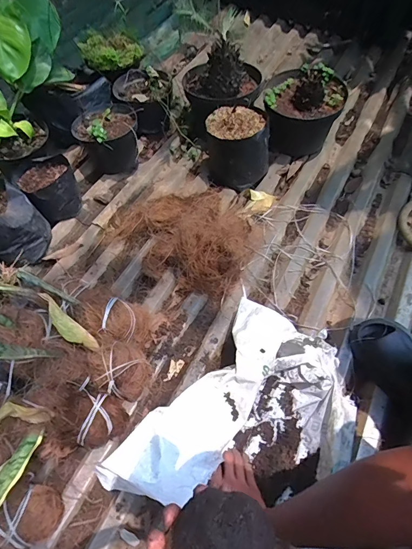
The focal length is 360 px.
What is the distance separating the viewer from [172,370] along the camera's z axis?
73.0 centimetres

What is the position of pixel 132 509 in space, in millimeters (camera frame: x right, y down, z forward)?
(-121, 388, 598)

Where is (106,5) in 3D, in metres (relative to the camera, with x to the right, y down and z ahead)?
(-0.360, -0.979, 1.315)

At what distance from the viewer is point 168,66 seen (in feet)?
4.343

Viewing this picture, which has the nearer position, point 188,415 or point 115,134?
point 188,415

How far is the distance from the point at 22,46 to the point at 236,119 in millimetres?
510

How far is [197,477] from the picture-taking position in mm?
514

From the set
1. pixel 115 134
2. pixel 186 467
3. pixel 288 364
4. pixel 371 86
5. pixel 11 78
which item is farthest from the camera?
pixel 371 86

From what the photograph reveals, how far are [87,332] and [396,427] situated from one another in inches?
22.50

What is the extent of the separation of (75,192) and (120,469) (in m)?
0.658

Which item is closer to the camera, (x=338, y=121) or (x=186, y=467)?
(x=186, y=467)

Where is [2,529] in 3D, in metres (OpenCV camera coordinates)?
(-0.296, 0.371, 0.526)

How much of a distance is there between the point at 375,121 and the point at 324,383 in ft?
2.968

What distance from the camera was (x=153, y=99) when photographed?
104.0cm

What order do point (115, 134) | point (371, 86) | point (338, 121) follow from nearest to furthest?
point (115, 134)
point (338, 121)
point (371, 86)

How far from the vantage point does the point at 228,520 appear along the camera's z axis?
24.5 centimetres

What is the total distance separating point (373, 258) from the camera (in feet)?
2.793

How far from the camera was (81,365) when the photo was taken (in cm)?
63.4

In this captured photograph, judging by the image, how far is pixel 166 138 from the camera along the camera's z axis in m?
1.118

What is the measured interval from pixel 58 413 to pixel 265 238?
0.572 m

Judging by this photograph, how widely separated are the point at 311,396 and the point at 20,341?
1.729 ft

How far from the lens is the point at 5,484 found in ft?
1.603

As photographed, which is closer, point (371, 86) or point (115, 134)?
point (115, 134)
